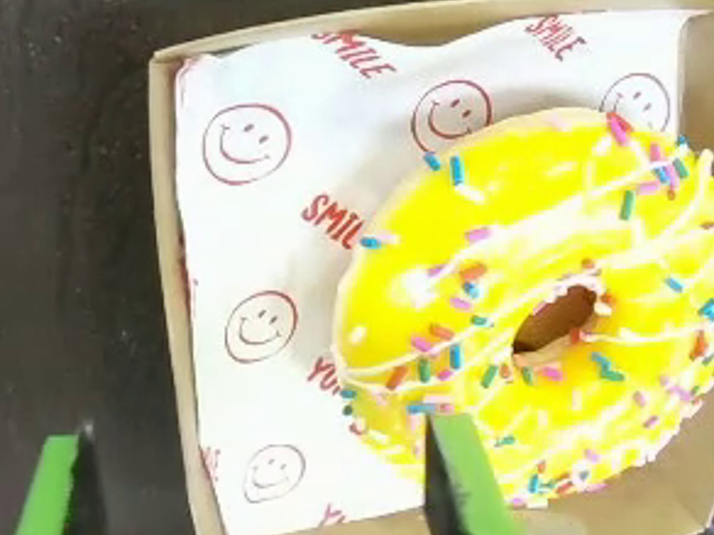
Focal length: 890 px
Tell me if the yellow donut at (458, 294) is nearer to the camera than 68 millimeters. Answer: nope
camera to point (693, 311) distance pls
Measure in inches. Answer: Roughly 7.3 inches.
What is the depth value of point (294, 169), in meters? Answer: Depth: 0.163 meters.
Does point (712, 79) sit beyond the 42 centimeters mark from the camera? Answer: nope
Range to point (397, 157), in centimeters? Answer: 16.9 centimeters from the camera.
